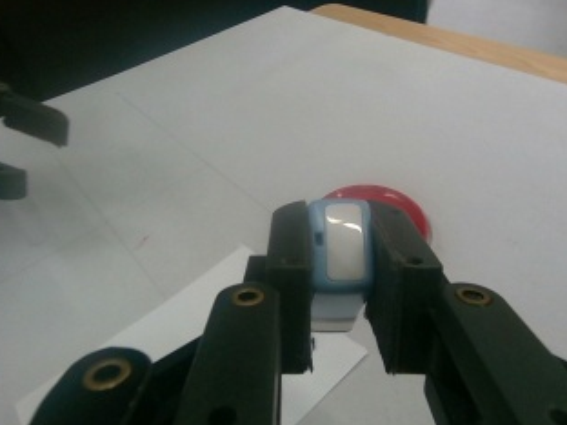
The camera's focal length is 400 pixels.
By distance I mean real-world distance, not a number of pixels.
Between the spot at (391, 142) and the spot at (509, 295), how far is it? Round it. Reply in plain English.
I get 16 cm.
Estimate depth: the spot at (262, 235). Round it. Reply in plain English.
The depth is 27 cm.
How much more distant than the spot at (509, 295) is the spot at (391, 26)? Round it. Reply in plain English.
It's 33 cm farther away.
How much extra depth does the spot at (500, 168) have over the spot at (293, 251)? Round it. Reply in plain English.
Approximately 21 cm.
Estimate the distance from the camera to the spot at (373, 253). Round it. Reply in plain English.
9 cm.
From this vantage point, how far off is the spot at (391, 142)? Round it. Reply in plain English.
33 cm.
